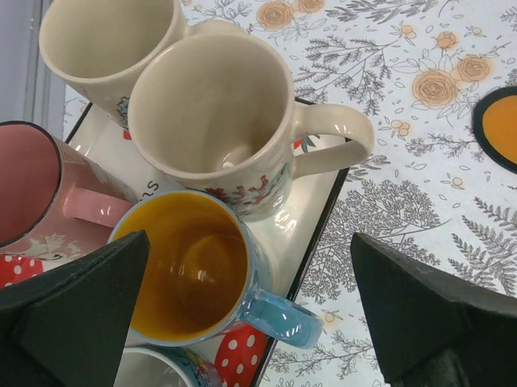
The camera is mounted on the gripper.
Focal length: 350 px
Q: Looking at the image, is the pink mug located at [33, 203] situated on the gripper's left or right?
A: I'd say left.
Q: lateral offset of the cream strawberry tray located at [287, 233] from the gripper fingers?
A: Estimate: 0.032 metres to the right.
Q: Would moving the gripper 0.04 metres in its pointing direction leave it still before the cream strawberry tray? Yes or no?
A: yes
